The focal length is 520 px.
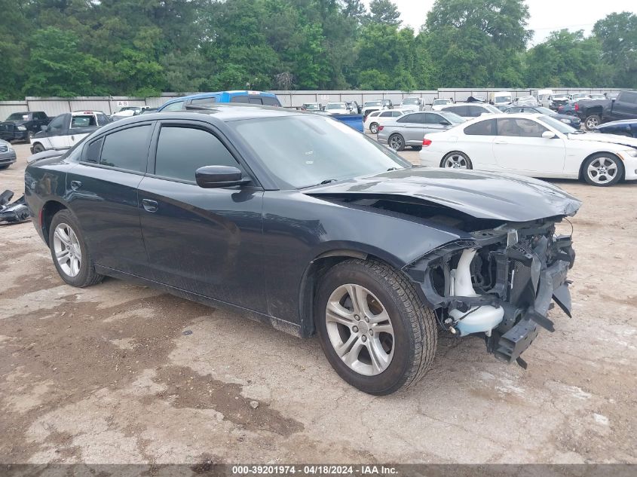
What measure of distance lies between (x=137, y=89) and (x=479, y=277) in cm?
4810

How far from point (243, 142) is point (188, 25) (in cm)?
5172

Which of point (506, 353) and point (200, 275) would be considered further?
point (200, 275)

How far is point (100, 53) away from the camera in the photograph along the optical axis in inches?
1761

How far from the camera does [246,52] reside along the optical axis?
51125mm

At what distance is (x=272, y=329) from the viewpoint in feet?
13.6

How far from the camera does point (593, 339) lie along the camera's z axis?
12.5ft

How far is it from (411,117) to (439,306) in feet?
54.9

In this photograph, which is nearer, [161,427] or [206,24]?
[161,427]

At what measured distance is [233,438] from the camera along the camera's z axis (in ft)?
9.18

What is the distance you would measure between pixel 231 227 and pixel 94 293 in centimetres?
227

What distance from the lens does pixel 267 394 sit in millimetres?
3234

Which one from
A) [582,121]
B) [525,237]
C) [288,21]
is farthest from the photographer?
[288,21]

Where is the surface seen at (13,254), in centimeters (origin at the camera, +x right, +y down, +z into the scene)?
(-389, 20, 665)

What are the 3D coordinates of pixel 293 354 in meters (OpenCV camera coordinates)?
(-0.18, 0.83, 3.74)

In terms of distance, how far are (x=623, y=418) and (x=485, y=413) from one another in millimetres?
733

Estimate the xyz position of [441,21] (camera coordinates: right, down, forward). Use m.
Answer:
(17.82, -31.48, 75.50)

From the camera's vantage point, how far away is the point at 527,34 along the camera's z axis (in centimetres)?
7531

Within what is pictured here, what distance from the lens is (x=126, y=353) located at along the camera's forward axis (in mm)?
3830

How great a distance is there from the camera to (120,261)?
178 inches

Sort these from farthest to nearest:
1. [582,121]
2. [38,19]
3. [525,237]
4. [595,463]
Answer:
1. [38,19]
2. [582,121]
3. [525,237]
4. [595,463]

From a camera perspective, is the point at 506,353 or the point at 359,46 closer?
the point at 506,353

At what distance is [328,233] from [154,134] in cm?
200
